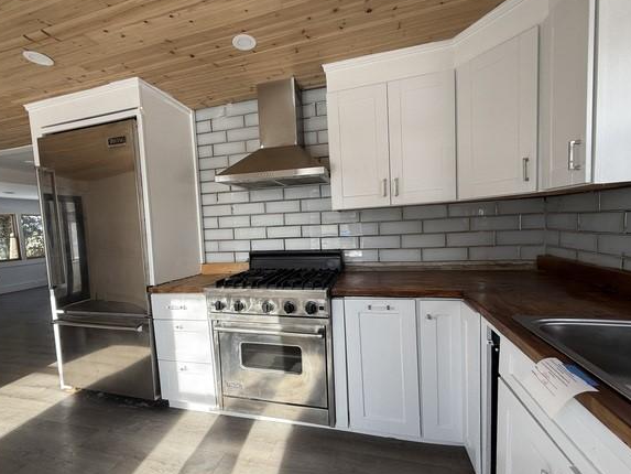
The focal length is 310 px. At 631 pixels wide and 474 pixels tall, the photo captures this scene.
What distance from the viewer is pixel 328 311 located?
194 centimetres

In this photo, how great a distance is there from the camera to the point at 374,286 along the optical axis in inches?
76.5

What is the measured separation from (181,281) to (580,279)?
107 inches

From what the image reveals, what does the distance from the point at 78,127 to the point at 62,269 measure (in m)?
1.16

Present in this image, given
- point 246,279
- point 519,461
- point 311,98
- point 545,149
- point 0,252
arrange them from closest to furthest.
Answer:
point 519,461, point 545,149, point 246,279, point 311,98, point 0,252

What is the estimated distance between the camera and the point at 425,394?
1.82 m

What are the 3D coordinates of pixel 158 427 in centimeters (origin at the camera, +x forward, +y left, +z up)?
(209, 112, -135)

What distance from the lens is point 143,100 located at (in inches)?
90.4

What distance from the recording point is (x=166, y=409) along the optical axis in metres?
2.30

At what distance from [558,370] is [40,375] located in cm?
410

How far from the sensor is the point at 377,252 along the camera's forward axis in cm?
255

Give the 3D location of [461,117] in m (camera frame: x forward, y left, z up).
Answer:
(2.03, -0.92, 0.75)

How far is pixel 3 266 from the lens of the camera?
757 centimetres

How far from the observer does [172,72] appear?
220 centimetres

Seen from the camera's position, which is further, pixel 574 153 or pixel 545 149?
pixel 545 149

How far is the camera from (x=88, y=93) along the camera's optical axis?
237 cm

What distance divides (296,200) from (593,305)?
1.98m

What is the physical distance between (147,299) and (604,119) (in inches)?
108

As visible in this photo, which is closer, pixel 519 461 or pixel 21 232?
pixel 519 461

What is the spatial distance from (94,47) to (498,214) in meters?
2.90

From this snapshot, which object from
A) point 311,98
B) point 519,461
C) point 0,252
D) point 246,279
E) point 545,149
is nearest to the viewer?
point 519,461

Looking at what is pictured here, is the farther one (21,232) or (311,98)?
(21,232)

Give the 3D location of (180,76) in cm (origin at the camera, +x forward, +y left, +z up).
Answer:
(227, 100, 118)
